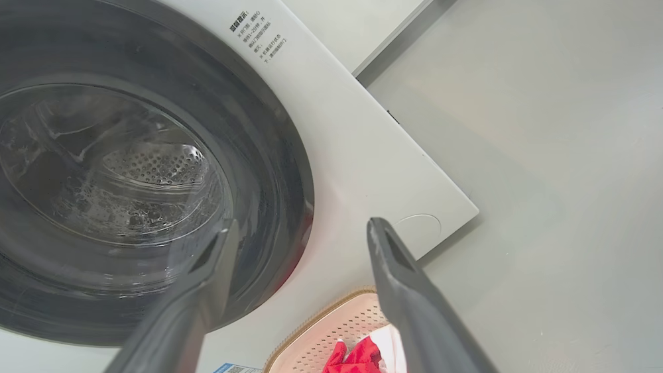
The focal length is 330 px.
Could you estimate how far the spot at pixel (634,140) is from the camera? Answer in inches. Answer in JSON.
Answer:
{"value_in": 18.6}
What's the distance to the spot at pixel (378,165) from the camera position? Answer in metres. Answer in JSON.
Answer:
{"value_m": 0.454}
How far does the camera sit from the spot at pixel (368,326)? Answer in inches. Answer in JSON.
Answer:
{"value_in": 20.5}
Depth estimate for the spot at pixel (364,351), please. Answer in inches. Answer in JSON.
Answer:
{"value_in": 19.6}
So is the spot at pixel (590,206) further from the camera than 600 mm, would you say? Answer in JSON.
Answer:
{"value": false}
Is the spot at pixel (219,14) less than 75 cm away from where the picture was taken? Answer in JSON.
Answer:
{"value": true}
